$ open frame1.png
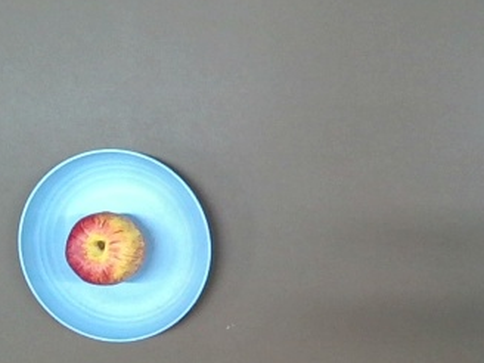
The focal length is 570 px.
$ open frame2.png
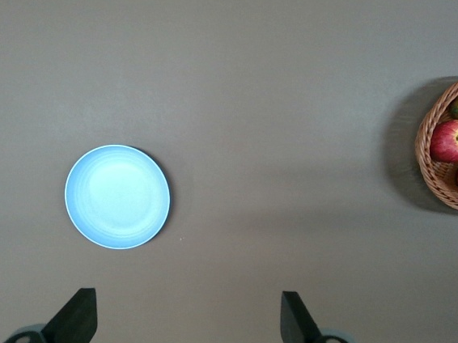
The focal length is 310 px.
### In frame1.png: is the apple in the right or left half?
left

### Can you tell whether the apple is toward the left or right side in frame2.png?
right

